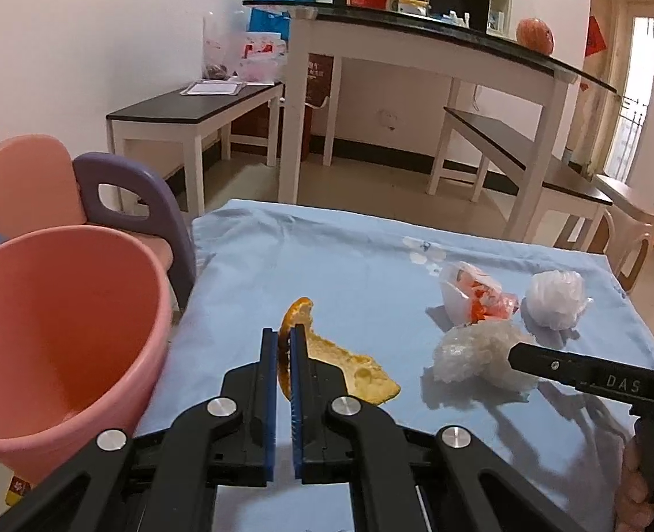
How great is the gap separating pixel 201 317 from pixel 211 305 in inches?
0.55

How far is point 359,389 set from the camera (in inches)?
5.51

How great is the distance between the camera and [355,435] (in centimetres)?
7.3

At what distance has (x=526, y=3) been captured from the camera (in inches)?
50.54

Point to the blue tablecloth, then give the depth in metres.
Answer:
[339,258], 0.337 metres

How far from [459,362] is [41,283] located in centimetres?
36.3

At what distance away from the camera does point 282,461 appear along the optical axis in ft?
0.576

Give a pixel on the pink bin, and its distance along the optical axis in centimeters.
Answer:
(44, 345), 27.4 centimeters

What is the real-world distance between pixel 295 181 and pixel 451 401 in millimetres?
697

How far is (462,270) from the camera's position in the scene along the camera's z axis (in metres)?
0.286

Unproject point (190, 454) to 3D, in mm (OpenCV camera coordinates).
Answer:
(-27, 40, 63)

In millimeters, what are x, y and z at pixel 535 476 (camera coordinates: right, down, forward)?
(146, 142, 179)

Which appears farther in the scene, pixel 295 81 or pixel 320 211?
pixel 295 81

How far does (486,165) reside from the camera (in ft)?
5.351

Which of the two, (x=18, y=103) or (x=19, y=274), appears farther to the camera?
(x=18, y=103)

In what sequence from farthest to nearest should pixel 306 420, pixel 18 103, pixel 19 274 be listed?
pixel 18 103 > pixel 19 274 > pixel 306 420

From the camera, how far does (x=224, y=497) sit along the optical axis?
0.486ft

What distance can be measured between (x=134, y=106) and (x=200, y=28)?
1.910 ft

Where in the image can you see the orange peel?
(342,363)

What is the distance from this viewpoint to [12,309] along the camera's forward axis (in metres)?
0.235
